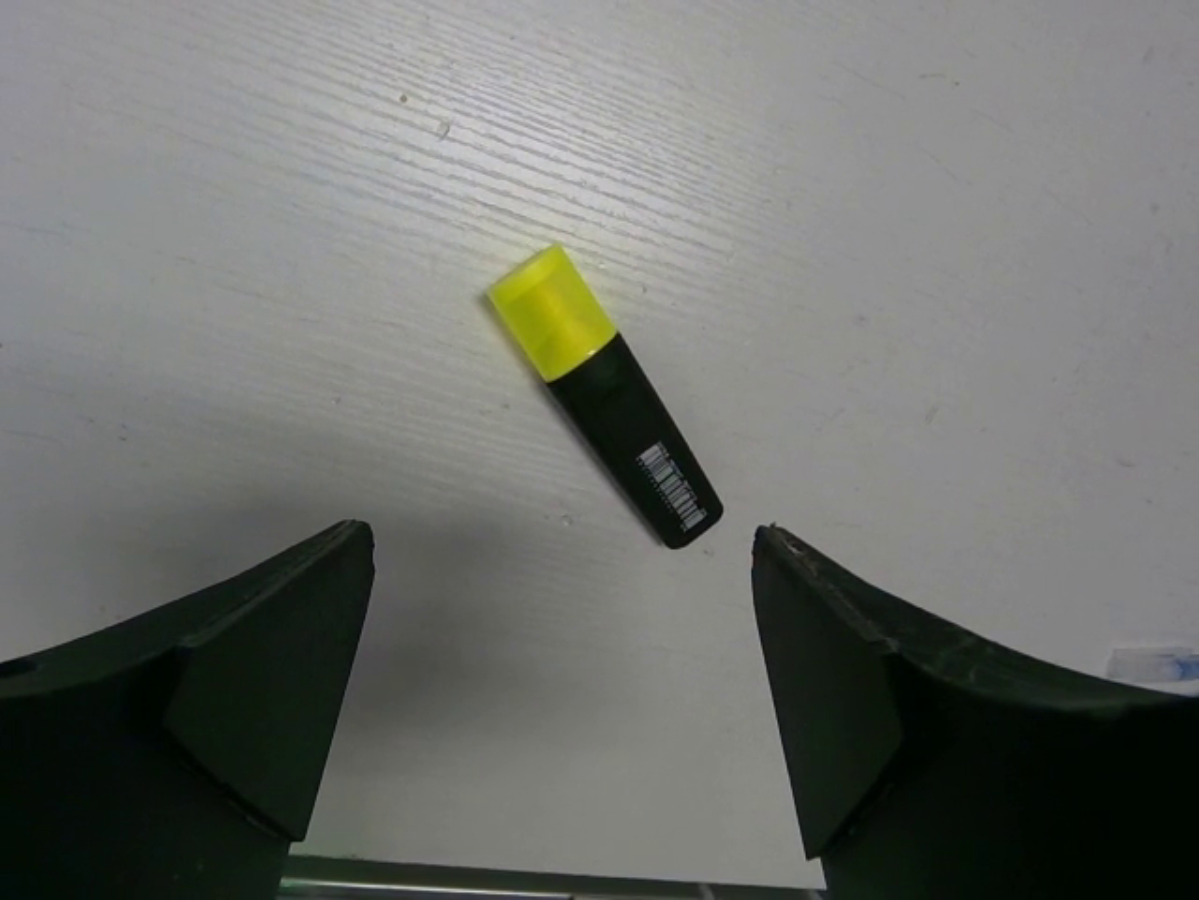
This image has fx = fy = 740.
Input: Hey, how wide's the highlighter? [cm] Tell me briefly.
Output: About 2.7 cm across.
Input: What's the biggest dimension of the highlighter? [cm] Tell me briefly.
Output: Maybe 10.3 cm.
